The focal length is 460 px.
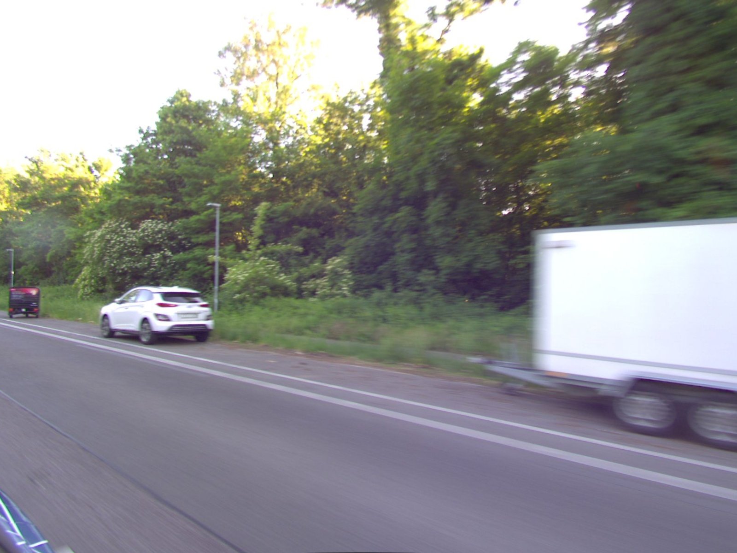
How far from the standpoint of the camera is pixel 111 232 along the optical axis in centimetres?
2747

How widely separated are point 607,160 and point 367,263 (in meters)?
15.4

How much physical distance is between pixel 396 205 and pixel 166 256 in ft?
48.3

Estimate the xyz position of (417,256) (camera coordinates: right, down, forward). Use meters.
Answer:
(1.95, -0.77, 18.39)

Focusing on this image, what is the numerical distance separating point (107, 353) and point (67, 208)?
34.0 m

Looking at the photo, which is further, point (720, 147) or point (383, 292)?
point (383, 292)

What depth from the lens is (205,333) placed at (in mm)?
13154

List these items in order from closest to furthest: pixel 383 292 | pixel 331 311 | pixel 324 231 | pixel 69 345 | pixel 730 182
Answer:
pixel 730 182 < pixel 69 345 < pixel 331 311 < pixel 383 292 < pixel 324 231

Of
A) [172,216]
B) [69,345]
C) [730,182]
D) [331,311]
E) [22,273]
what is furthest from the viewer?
[22,273]

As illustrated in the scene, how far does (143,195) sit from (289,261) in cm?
1196

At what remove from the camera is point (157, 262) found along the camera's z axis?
2664cm

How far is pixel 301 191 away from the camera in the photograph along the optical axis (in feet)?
98.5

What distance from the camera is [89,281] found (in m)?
33.4

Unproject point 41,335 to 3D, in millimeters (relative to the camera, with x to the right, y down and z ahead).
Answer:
(-10693, 1874, 14967)

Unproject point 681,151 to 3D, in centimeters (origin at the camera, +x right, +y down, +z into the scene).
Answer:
(612, -237, 901)

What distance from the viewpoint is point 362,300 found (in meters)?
17.1

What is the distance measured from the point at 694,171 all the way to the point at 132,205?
2826 centimetres

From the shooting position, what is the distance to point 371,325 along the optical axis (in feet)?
49.5

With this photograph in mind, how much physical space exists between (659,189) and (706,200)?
1.84 metres

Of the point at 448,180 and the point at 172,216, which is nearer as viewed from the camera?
the point at 448,180

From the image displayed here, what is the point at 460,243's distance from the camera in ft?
57.6

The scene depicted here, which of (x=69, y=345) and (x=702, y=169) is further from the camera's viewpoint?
(x=69, y=345)

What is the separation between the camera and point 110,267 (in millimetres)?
26782
